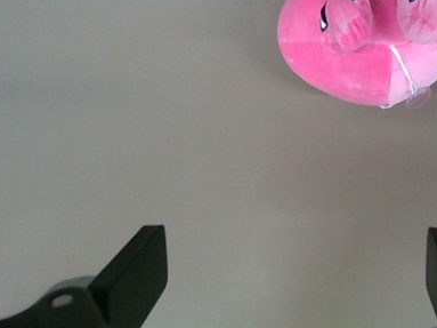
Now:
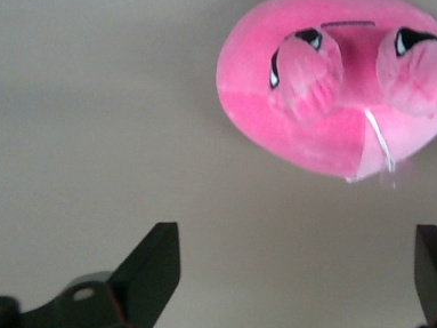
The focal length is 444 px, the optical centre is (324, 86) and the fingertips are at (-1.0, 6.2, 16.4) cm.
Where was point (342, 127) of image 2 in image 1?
[374, 60]
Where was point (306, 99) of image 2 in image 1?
[347, 33]
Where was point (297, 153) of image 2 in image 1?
[342, 86]
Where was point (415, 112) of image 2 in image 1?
[424, 41]
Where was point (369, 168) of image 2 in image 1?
[396, 94]
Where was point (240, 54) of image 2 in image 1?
[295, 13]
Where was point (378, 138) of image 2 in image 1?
[402, 68]
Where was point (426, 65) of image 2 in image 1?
[429, 5]
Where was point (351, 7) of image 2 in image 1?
out of view
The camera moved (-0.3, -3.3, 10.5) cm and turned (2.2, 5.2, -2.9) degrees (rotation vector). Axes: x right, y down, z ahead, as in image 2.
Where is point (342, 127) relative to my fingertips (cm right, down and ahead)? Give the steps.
Match in image 1: (374, 60)
Lens distortion: small
Without the rotation = (374, 60) rotated by (-2.2, -5.2, 2.9) degrees = (334, 79)
Disparity in y = 79 - 127 = -48 px
Pixels from centre = 79 - 86 = -7 px
Depth = (focal length · move down - pixels from centre · move ahead) / disparity = (444 · (-3.3) - (-7) · 10.5) / (-48) = (-1465.2 - (-73.5)) / (-48) = -1391.7 / (-48) = 29.0 cm
Right of the camera = (x - centre x) · depth / focal length = (342 - 324) · 29.0 / 444 = 1.2 cm
Down from the camera = (y - centre y) · depth / focal length = (127 - 86) · 29.0 / 444 = 2.7 cm
Offset = (right, down, depth) - fingertips = (1.2, 2.7, 29.0) - (-1.0, 6.2, 16.4) = (2.2, -3.5, 12.6) cm
Between the fingers? no
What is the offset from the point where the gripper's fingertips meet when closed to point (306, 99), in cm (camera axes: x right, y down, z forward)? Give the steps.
Match in image 1: (347, 33)
Lens distortion: small
Without the rotation = (347, 33) rotated by (-2.2, -5.2, 2.9) degrees = (309, 50)
Disparity in y = 50 - 99 = -49 px
Pixels from centre = 50 - 86 = -36 px
Depth = (focal length · move down - pixels from centre · move ahead) / disparity = (444 · (-3.3) - (-36) · 10.5) / (-49) = (-1465.2 - (-378)) / (-49) = -1087.2 / (-49) = 22.2 cm
Right of the camera = (x - centre x) · depth / focal length = (306 - 324) · 22.2 / 444 = -0.9 cm
Down from the camera = (y - centre y) · depth / focal length = (99 - 86) · 22.2 / 444 = 0.6 cm
Offset = (right, down, depth) - fingertips = (-0.9, 0.6, 22.2) - (-1.0, 6.2, 16.4) = (0.1, -5.6, 5.8) cm
Between the fingers? no
